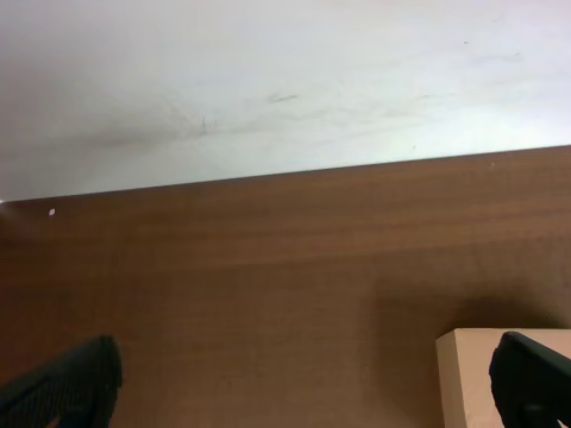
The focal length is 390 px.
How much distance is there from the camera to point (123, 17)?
380 millimetres

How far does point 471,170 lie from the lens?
1.918 feet

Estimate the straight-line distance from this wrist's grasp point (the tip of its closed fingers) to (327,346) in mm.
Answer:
439

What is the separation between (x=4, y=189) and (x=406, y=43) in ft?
2.157

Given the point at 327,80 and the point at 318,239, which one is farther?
the point at 318,239

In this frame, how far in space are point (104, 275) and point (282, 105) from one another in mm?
374

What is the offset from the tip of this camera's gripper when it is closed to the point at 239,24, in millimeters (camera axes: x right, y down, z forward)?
(-51, -222, 290)

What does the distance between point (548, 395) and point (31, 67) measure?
52.3 cm

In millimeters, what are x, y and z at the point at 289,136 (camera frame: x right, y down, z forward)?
(7, -110, 547)

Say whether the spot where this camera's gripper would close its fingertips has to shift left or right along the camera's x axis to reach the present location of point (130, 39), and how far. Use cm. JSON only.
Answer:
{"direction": "left", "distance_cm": 16.3}

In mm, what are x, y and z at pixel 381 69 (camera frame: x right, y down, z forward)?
(111, -167, 439)

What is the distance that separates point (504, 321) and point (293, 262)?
296mm

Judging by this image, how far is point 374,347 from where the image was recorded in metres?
0.497

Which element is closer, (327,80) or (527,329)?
(527,329)

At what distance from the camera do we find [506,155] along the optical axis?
586 mm

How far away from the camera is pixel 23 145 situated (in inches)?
21.95

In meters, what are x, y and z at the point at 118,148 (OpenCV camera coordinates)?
(-0.236, -0.094, 0.566)

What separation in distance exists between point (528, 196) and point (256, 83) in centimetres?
42.9

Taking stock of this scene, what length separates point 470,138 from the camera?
560mm

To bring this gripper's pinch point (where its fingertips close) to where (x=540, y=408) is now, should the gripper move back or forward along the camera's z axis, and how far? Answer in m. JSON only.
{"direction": "back", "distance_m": 0.021}

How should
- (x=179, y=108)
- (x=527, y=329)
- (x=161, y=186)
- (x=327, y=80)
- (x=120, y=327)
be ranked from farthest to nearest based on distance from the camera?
(x=161, y=186), (x=120, y=327), (x=179, y=108), (x=327, y=80), (x=527, y=329)

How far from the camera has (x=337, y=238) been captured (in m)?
0.572

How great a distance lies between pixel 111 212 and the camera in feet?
2.146

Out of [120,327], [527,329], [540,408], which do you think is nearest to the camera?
[540,408]

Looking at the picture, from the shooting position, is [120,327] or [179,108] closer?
[179,108]

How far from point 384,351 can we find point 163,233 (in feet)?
1.229

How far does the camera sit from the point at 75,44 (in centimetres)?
40.6
